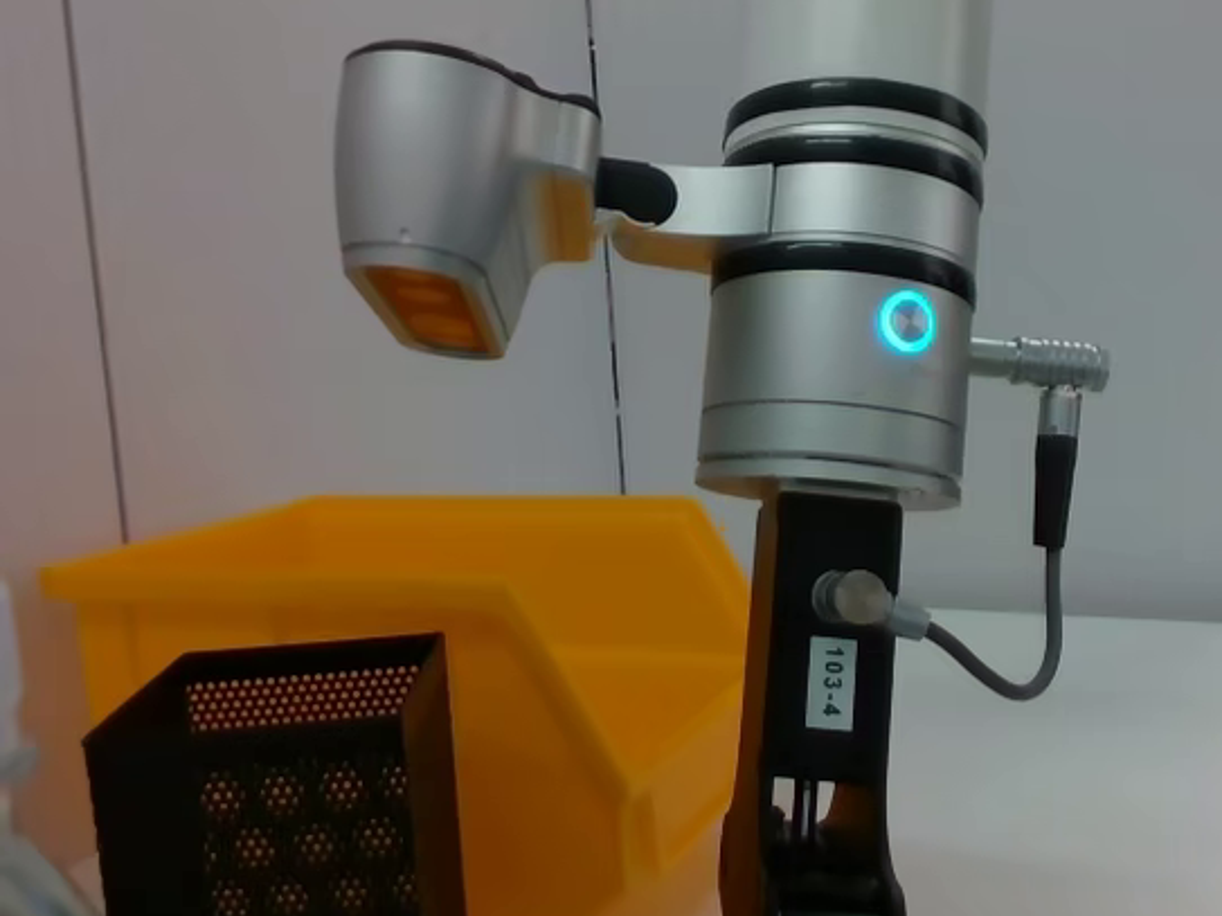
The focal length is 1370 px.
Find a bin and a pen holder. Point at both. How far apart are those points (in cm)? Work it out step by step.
Bin: at (520, 651), depth ~ 39.4 cm
Pen holder: at (273, 809), depth ~ 31.2 cm
Gap in the image plane ~ 4.9 cm
Depth gap = 39.4 - 31.2 = 8.2 cm
Distance = sqrt(gap in the image plane**2 + depth gap**2) = sqrt(4.9**2 + 8.2**2) = 9.6 cm
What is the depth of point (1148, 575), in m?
0.78
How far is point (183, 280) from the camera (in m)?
0.57
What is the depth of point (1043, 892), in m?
0.44
